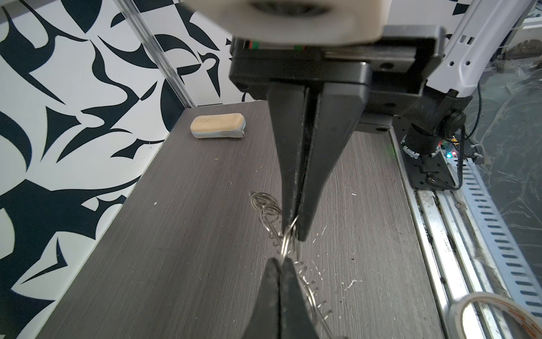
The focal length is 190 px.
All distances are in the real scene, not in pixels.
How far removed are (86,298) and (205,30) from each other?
0.71 metres

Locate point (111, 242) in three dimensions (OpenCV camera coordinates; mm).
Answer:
(-408, 185, 462)

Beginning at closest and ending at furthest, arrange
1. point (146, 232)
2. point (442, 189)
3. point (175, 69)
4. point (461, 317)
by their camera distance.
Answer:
1. point (461, 317)
2. point (442, 189)
3. point (146, 232)
4. point (175, 69)

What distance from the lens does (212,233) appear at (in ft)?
1.37

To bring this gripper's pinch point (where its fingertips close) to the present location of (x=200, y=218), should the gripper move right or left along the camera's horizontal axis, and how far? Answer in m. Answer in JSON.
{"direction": "left", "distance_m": 0.184}

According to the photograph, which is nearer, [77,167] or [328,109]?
[328,109]

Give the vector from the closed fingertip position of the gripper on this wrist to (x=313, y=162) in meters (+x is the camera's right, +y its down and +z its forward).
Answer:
(0.018, -0.051, 0.001)

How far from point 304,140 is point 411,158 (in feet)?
1.35

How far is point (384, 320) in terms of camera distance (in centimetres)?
27.6

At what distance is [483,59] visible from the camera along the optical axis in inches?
10.37

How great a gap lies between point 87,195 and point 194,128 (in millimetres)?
308

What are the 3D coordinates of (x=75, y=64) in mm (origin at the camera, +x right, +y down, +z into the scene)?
(-498, -223, 463)

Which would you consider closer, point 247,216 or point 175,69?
point 247,216

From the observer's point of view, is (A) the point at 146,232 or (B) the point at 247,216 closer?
(B) the point at 247,216

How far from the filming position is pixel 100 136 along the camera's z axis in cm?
51.1

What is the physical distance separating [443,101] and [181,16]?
0.71 meters

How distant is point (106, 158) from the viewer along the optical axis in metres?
0.52

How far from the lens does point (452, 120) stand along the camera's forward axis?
1.010ft

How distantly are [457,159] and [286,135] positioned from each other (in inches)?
18.47

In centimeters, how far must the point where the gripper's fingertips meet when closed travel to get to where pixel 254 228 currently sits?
32.2

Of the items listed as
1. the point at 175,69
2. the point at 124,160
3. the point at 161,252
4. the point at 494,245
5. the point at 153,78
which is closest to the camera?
the point at 494,245

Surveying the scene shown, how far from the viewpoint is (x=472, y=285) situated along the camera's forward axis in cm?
27.7

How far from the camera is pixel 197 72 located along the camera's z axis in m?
0.71

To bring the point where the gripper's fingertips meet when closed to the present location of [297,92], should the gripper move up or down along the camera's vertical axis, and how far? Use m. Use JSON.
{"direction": "up", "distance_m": 0.082}

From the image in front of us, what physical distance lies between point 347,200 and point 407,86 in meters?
0.33

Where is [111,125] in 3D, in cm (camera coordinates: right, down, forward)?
(-47.7, -9.6, 53.7)

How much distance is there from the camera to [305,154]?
10.0 centimetres
